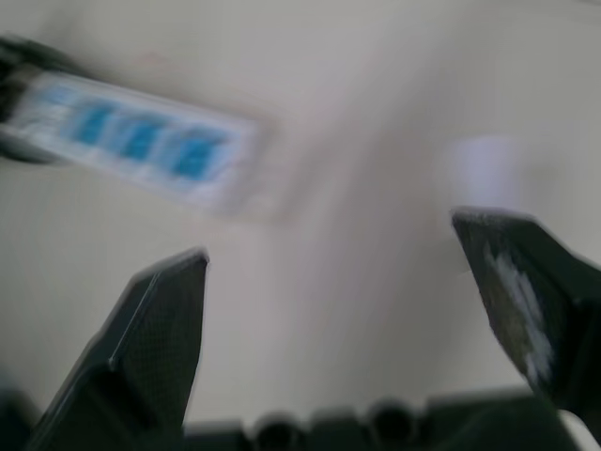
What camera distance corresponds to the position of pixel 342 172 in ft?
0.711

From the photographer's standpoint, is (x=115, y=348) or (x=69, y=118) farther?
(x=69, y=118)

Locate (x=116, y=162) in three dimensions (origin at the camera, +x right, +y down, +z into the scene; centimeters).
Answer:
(-11.0, -3.9, 22.6)

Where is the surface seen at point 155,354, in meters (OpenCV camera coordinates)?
(-0.026, 0.024, 0.068)

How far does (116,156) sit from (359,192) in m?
0.149

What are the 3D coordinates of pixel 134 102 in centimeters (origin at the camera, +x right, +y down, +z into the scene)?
(-10.2, -7.8, 23.4)

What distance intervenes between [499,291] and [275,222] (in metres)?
0.146

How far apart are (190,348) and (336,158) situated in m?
0.159

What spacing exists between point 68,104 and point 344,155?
18.9 cm

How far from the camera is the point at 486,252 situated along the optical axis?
82 millimetres

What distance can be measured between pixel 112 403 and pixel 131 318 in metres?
0.014

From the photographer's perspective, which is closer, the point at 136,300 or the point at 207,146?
the point at 136,300

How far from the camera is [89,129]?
9.32 inches

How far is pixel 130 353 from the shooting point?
0.062 metres

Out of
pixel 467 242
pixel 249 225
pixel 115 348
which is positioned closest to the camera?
pixel 115 348

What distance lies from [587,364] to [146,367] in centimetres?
7.4

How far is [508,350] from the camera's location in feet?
0.255

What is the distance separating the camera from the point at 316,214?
0.212 meters

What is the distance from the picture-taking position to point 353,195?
0.694ft

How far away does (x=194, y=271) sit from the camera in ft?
0.317

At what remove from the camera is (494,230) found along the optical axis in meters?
0.078

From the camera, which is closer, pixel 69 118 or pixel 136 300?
pixel 136 300

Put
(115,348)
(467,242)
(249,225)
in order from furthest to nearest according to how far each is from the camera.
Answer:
(249,225), (467,242), (115,348)
